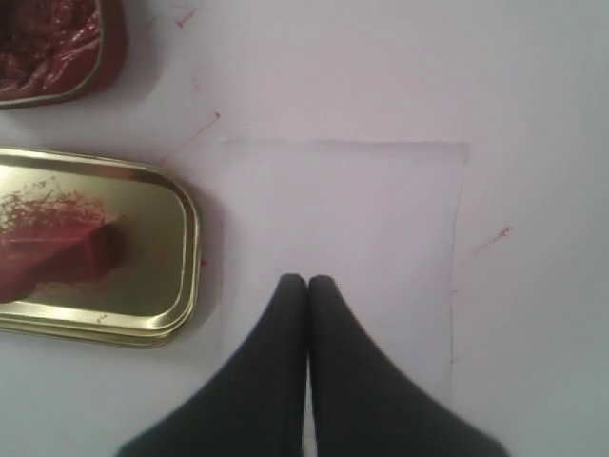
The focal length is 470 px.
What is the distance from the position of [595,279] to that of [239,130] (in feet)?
0.544

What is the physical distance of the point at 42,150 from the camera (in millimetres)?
212

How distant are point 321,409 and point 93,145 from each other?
180 millimetres

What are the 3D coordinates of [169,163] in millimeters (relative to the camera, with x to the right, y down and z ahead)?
(-59, -18, 208)

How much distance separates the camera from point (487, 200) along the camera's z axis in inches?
7.93

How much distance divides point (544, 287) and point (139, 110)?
0.630 ft

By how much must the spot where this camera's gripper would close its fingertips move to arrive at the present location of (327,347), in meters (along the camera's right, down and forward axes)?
(0.005, -0.005, -0.032)

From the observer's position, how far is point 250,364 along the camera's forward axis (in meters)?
0.084

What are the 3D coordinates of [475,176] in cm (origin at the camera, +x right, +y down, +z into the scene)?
(7.3, -1.2, 20.0)

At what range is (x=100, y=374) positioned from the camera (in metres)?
0.225

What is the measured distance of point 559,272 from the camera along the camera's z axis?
0.668 feet

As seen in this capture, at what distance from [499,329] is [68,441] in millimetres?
211

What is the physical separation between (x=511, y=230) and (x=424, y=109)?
0.211 ft

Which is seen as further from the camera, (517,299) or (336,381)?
(517,299)

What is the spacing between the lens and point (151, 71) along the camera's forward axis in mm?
203

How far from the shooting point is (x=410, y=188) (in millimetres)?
203

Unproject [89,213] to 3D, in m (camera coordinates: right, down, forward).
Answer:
(-0.096, 0.004, 0.213)

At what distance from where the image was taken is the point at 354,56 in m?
0.196

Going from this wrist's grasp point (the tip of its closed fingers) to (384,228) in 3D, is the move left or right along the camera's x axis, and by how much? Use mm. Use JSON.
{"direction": "right", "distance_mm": 36}

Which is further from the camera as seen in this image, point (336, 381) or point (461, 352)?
point (461, 352)

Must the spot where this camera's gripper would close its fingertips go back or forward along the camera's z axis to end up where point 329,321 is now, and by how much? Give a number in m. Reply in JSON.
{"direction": "back", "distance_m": 0.022}

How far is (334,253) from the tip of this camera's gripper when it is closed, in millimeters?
90

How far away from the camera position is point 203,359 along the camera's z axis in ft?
0.719

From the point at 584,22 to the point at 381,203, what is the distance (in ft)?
0.354
